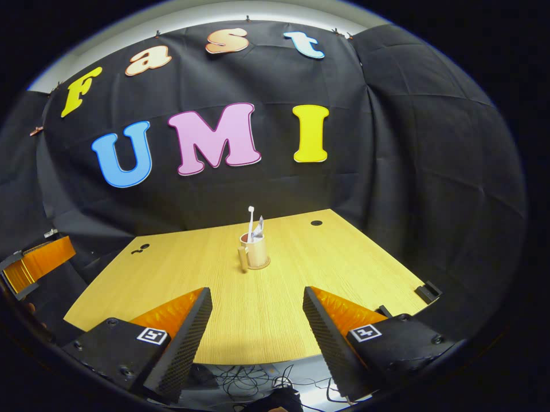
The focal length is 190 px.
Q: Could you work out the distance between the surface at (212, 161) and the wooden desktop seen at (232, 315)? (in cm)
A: 64.0 cm.
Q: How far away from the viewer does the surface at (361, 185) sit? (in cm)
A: 89.0 cm.
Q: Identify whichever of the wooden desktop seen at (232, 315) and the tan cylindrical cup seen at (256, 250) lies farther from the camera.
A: The tan cylindrical cup.
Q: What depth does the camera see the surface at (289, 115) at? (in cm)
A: 70.2 cm.
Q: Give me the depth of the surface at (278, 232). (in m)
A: 0.781 m.
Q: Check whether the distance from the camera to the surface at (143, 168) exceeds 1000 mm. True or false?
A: False.
